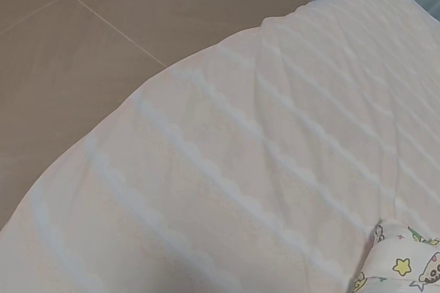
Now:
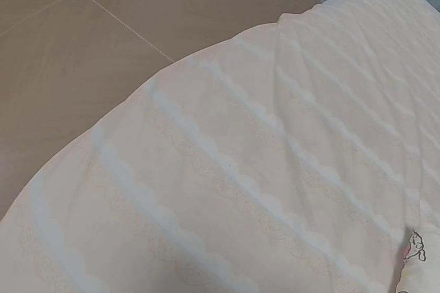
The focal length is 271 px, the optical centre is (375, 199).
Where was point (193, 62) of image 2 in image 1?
[178, 71]
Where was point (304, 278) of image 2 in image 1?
[281, 272]
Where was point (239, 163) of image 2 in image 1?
[221, 168]
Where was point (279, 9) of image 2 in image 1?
[265, 9]
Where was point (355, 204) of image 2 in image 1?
[331, 203]
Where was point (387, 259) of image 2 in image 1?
[361, 254]
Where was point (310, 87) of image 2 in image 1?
[290, 92]
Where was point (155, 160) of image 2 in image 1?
[145, 166]
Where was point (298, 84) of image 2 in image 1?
[278, 89]
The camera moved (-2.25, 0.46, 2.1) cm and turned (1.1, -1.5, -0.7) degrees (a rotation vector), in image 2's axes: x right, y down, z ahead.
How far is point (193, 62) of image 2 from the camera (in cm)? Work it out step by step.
In image 1: (178, 71)
Lens distortion: too large to triangulate
Estimated depth ≈ 26.0 cm
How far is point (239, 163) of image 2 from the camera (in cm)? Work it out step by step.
In image 1: (221, 168)
Lens distortion: too large to triangulate
Estimated depth ≈ 24.5 cm
